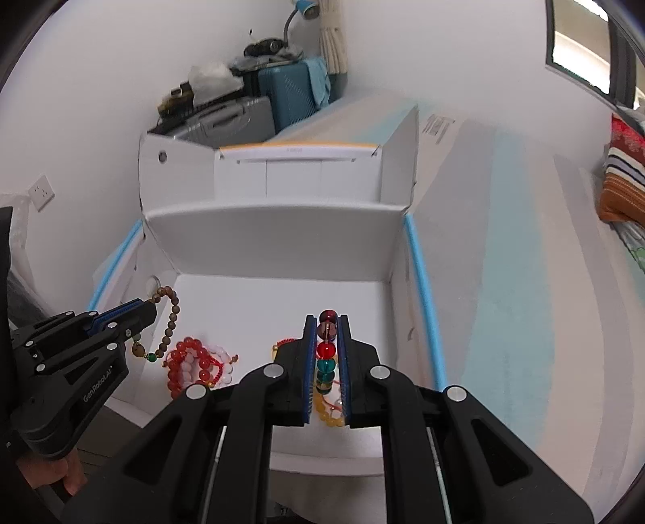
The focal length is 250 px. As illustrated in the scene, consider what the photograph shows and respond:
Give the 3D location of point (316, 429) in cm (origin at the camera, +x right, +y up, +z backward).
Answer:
(-1.3, -16.6, -20.7)

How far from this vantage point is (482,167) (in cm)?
59.0

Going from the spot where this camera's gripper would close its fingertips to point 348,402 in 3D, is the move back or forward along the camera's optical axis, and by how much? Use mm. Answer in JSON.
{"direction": "back", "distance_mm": 65}

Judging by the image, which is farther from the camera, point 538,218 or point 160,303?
point 538,218

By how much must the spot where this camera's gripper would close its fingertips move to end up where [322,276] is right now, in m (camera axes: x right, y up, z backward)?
(-0.010, 0.018, -0.197)

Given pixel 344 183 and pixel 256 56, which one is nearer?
pixel 344 183

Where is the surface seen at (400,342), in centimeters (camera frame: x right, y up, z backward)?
(7.4, -8.2, -24.2)

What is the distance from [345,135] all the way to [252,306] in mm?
638

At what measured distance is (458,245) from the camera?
373 millimetres

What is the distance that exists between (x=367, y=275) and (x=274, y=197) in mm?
261

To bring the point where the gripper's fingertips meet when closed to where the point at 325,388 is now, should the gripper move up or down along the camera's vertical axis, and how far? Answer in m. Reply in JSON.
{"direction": "down", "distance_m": 0.026}

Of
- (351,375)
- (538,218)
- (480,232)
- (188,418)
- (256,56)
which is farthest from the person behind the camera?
(256,56)

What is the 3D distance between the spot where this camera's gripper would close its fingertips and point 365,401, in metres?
0.07

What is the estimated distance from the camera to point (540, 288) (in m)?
0.30

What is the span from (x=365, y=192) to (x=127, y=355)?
473mm

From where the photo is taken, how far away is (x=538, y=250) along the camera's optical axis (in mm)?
364

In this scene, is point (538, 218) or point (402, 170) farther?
point (538, 218)

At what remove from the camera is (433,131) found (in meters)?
0.75

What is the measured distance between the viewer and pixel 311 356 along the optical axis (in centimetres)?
8.4

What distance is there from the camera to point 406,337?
0.22 m

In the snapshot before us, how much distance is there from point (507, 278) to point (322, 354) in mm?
358

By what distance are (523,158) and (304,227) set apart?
0.91m

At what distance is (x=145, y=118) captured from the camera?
59.3 centimetres

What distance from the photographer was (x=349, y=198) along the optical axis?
0.46 meters

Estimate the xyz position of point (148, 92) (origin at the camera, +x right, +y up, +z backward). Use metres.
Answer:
(-0.642, 0.605, -0.550)

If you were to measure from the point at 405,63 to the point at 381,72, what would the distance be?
134mm

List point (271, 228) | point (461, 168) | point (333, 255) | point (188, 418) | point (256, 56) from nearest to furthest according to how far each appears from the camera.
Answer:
1. point (188, 418)
2. point (271, 228)
3. point (333, 255)
4. point (461, 168)
5. point (256, 56)
